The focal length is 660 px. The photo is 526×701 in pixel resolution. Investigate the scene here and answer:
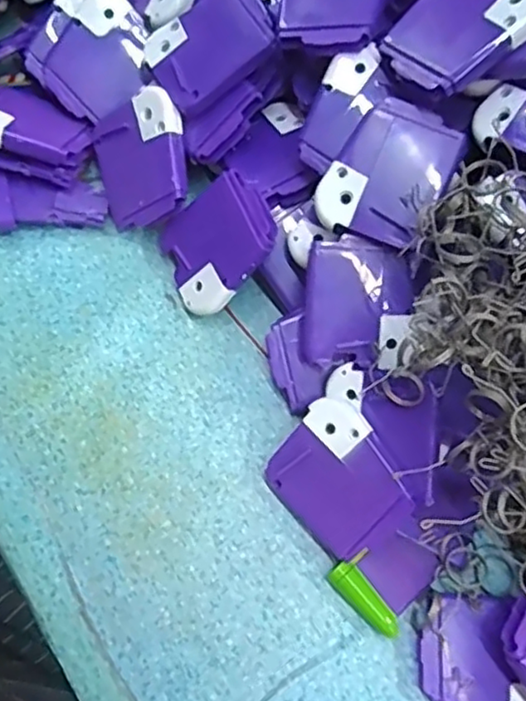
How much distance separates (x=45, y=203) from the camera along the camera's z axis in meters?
0.344

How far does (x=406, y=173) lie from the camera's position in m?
0.289

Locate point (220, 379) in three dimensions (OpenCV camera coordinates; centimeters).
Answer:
(-2.1, 1.5, 33.0)

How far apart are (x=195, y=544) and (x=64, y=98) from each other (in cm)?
23.7

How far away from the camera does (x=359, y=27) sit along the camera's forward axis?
0.979ft

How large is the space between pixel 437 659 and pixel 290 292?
7.16 inches

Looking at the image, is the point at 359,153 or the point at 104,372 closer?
the point at 359,153

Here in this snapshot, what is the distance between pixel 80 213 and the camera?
0.345 metres

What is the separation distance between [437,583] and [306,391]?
105 mm

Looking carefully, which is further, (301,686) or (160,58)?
(160,58)

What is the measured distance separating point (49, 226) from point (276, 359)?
142mm

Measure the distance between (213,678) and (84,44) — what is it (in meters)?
0.316

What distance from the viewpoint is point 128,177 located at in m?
0.340

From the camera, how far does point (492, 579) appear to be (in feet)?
0.981

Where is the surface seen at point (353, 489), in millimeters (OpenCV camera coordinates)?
(40, 61, 288)

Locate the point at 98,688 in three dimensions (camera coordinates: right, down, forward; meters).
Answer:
(-0.071, 0.145, 0.282)

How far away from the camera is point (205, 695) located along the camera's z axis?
28.3cm

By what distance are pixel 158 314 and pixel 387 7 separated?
0.181 m

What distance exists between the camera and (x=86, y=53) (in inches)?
13.64

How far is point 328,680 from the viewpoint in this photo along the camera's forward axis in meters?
0.287

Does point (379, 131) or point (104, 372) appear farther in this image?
point (104, 372)
